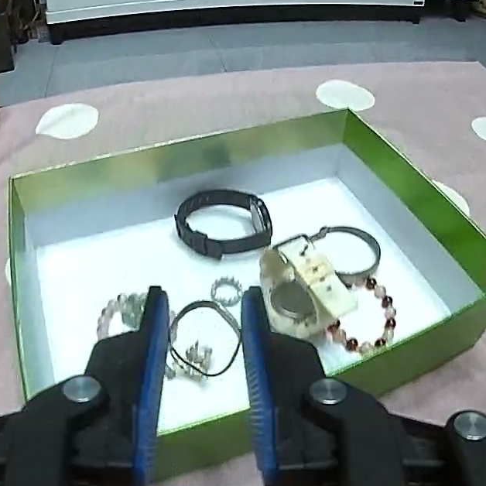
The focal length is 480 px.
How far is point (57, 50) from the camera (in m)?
1.751
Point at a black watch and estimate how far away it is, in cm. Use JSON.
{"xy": [212, 248], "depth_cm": 34.1}
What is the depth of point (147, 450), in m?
0.071
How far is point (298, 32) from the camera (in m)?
1.864
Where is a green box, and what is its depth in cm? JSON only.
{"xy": [92, 231], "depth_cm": 36.2}
